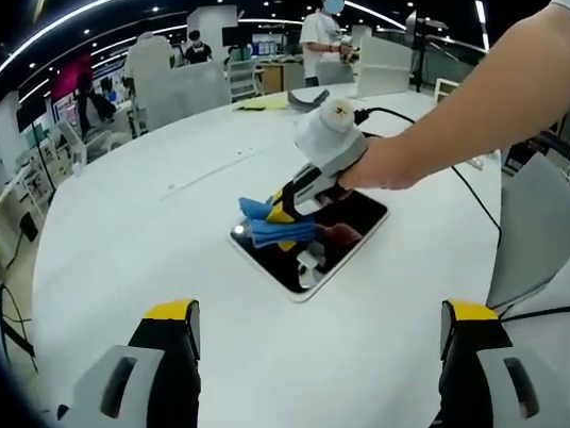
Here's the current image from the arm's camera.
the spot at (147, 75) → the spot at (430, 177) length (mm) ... 2166
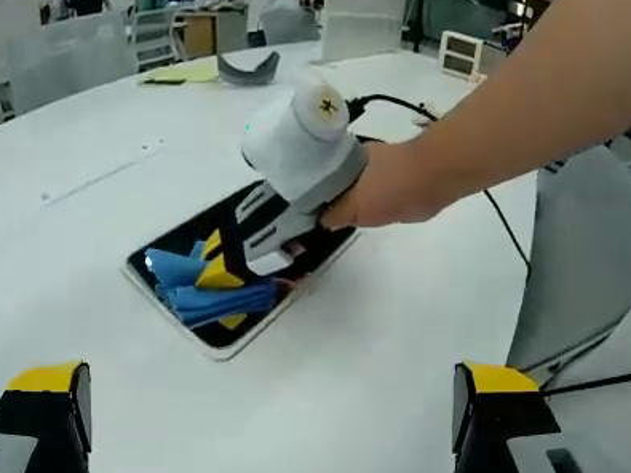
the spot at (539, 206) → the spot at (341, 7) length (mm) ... 981
